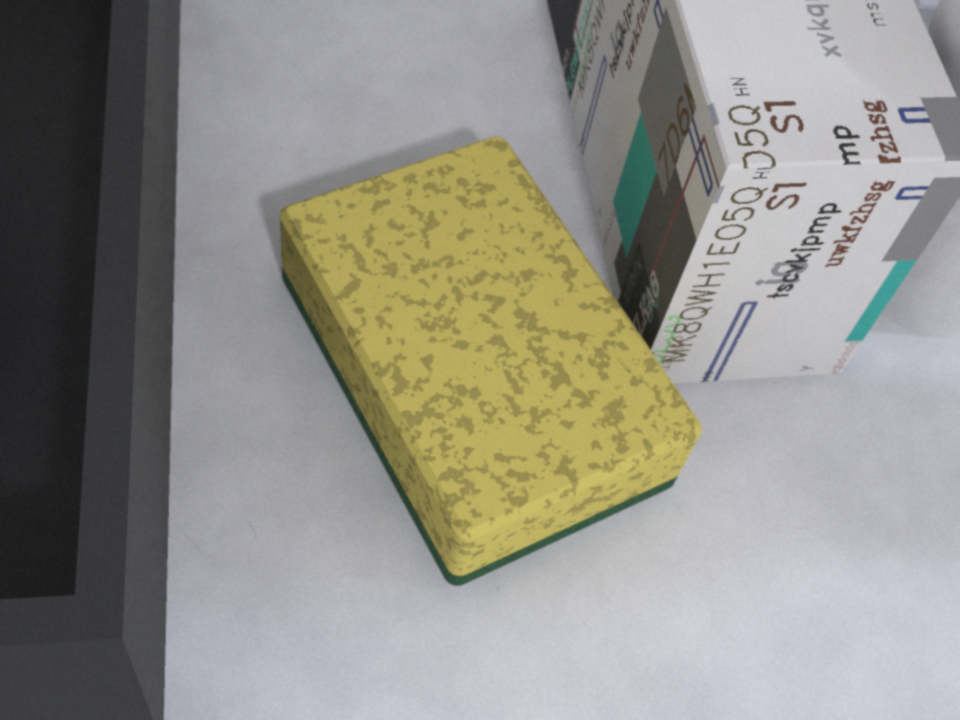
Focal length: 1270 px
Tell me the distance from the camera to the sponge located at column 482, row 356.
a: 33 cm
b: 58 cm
a: 33 cm
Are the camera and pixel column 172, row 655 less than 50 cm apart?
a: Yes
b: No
a: Yes
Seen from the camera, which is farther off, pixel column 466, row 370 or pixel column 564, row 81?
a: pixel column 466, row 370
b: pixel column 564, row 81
b: pixel column 564, row 81
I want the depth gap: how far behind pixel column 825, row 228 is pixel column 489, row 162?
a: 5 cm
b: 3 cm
a: 5 cm
